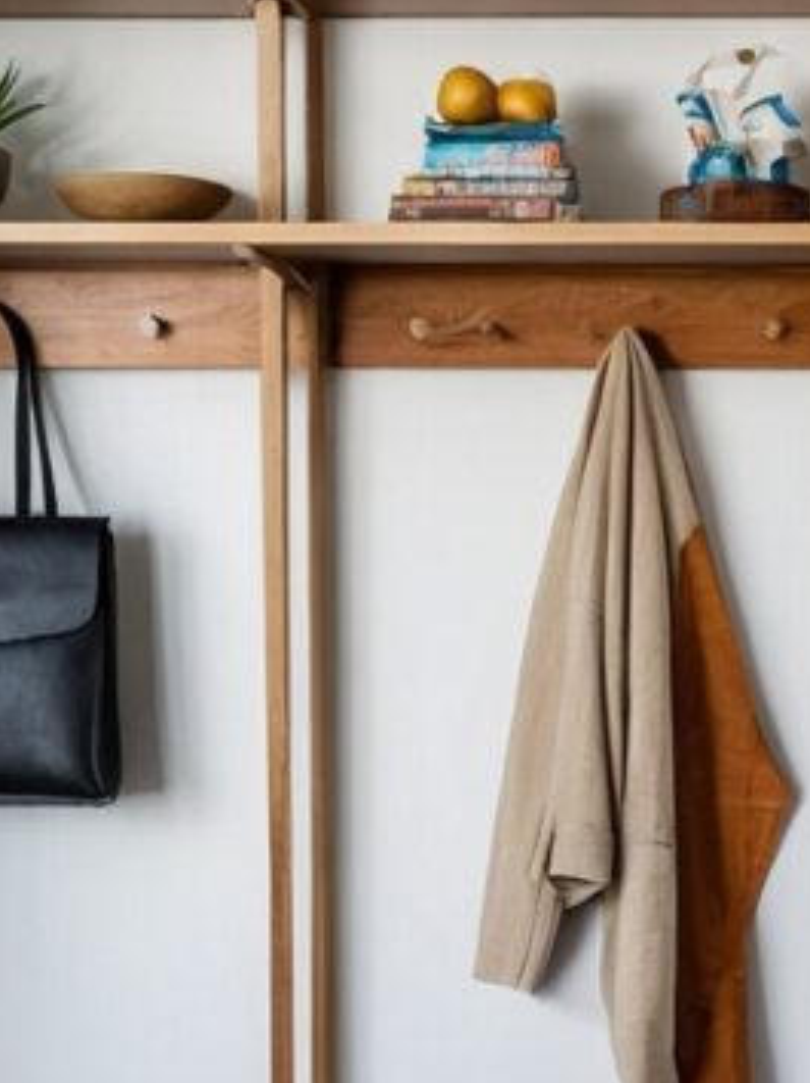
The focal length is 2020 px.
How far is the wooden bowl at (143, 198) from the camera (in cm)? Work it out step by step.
Endpoints: (57, 197), (234, 197)
True span ≈ 18.5 cm
Apparent span = 234 - 57 = 177 px
Distance from the camera = focal length * true span / apparent span = 2020 * 18.5 / 177 = 211.1 cm
